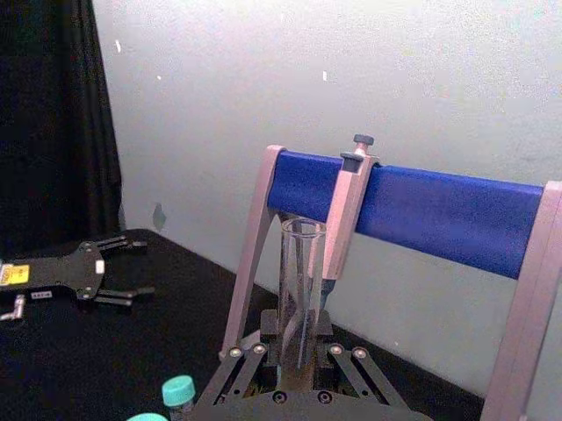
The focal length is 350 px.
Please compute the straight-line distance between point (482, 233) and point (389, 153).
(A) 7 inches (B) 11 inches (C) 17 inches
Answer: (A)
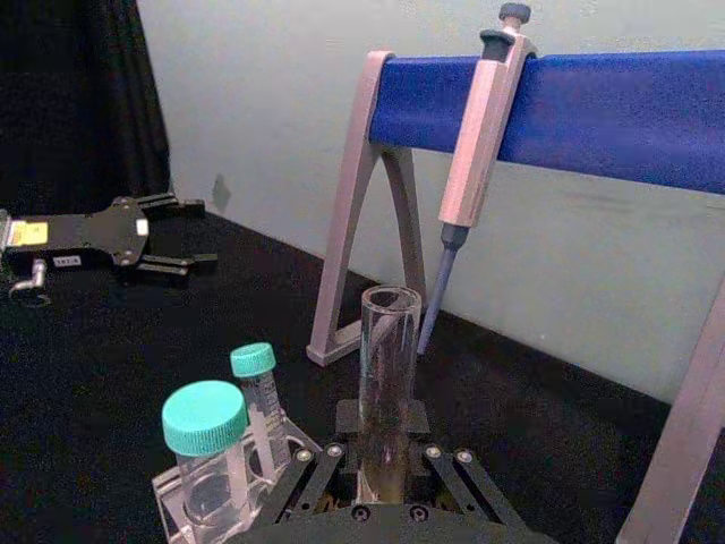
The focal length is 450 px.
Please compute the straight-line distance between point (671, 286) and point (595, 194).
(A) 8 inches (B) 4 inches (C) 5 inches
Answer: (B)
